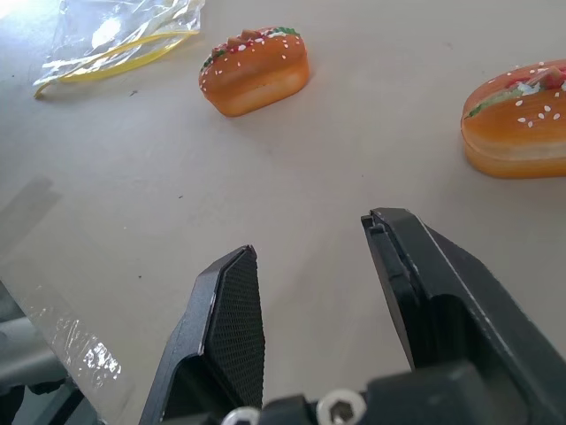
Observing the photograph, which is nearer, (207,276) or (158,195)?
(207,276)

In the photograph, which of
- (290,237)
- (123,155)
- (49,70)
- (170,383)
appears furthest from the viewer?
(49,70)

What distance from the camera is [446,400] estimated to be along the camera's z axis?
50 millimetres

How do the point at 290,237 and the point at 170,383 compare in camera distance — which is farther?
the point at 290,237

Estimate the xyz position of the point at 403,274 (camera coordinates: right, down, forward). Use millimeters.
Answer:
(24, 12, 66)

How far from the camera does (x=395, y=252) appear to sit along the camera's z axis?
7.1cm

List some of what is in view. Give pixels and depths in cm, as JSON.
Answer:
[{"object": "snacks", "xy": [255, 72], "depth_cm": 21.9}]

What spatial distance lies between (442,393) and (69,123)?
0.340 meters

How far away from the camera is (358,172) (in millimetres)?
181

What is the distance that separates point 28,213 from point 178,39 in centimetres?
19.1

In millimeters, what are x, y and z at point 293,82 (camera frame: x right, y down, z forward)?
(9, -84, 227)

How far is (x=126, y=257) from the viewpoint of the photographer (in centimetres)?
20.0

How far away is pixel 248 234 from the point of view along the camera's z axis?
18.1 cm

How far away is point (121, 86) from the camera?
306 millimetres

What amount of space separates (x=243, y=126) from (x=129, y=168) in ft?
0.280

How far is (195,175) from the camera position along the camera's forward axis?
22.1 cm

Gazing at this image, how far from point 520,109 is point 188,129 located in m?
0.195

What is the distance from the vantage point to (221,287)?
0.076m
